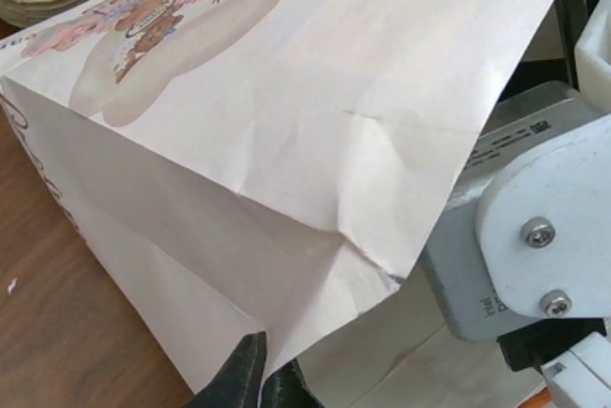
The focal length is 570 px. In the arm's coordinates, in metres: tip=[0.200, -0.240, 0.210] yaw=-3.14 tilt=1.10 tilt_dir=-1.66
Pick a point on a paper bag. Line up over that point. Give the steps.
Paper bag: pixel (252, 125)
Spot straight below the gripper: (267, 348)
Offset right in the picture ≈ -0.009 m
Offset up in the picture ≈ 0.046 m
Picture right, in the arm's axes = (cos(yaw), sin(yaw)) = (cos(-3.14), sin(-3.14)) = (-1.000, -0.002)
Picture up, in the arm's axes = (-sin(yaw), cos(yaw)) = (0.002, -1.000)
Move = offset right × picture right + offset up × picture up = -0.009 × (-1.000, -0.002) + 0.046 × (0.002, -1.000) = (0.009, -0.046) m
New position = tip + move = (0.200, -0.240) + (0.009, -0.046) = (0.209, -0.286) m
Distance to move = √(0.009² + (-0.046)²) = 0.047 m
Lined up before the move (within 0.02 m)? 0.047 ≥ 0.02, so no
